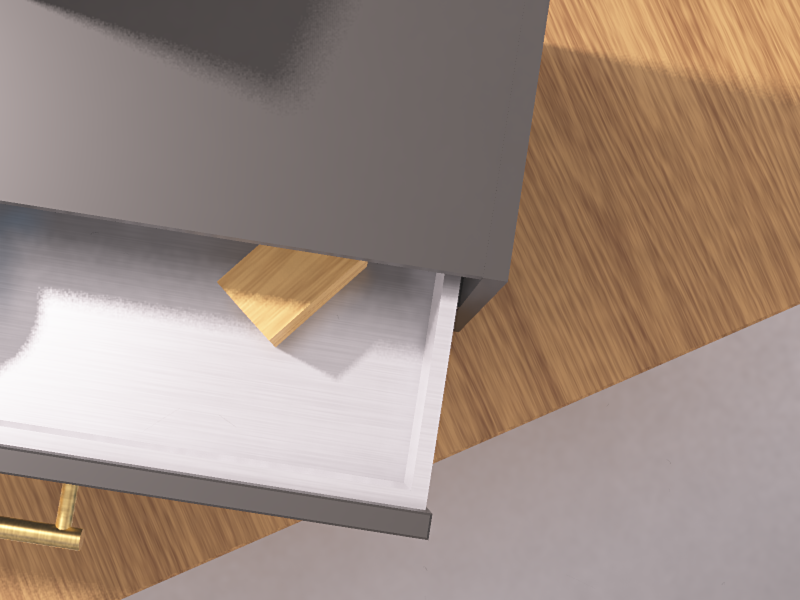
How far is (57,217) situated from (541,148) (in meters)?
0.34

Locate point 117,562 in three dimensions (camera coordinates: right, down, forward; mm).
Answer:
(-184, 171, 947)

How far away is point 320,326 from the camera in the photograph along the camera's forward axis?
2.617 ft

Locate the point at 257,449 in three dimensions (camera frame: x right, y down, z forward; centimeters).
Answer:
(-7.7, 8.1, 79.1)

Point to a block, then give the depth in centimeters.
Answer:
(286, 286), 74.1 centimeters

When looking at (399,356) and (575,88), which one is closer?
(399,356)

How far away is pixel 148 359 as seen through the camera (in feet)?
2.60

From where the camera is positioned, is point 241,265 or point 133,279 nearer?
point 241,265

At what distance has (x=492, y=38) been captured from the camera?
0.66 meters

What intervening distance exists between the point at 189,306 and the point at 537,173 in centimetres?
29.0

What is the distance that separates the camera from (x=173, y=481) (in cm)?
65.2

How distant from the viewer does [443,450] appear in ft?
3.15

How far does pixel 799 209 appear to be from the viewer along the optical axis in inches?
38.66

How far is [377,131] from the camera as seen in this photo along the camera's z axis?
656 millimetres

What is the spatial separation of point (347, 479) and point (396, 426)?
4.06 inches

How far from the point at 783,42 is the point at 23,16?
549 mm

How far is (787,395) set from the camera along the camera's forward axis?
1598 millimetres

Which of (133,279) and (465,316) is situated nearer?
(133,279)
